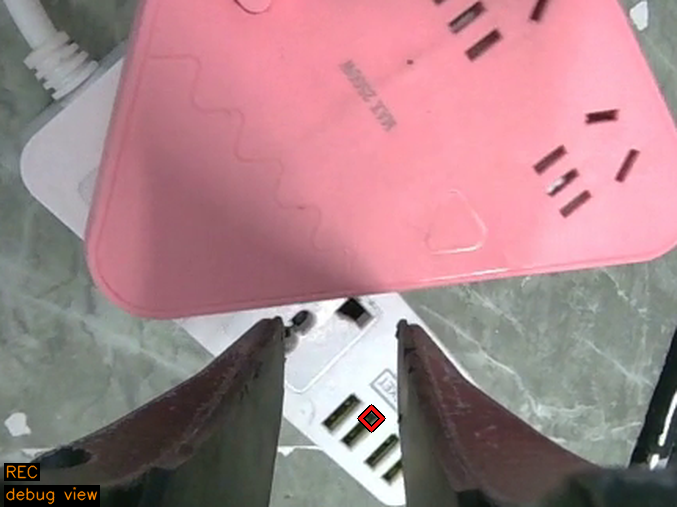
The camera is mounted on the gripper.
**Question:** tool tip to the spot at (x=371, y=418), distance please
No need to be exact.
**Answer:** About 0.05 m

